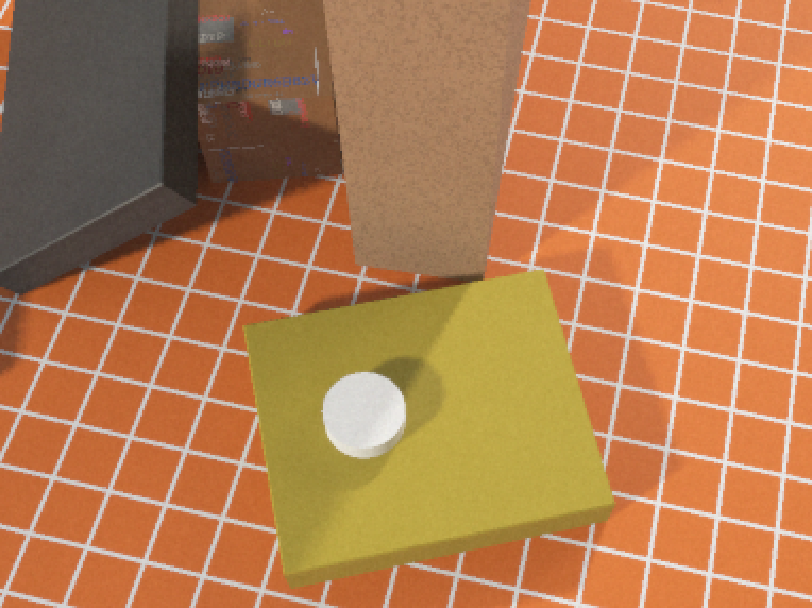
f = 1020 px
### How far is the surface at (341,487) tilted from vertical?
90°

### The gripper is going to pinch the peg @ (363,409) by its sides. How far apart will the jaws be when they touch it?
2.3 centimetres

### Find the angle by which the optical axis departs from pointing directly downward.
29°

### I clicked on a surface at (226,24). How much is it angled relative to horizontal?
0°

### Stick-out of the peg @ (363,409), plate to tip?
0.8 centimetres

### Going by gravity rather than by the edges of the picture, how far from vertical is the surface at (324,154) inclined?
0°

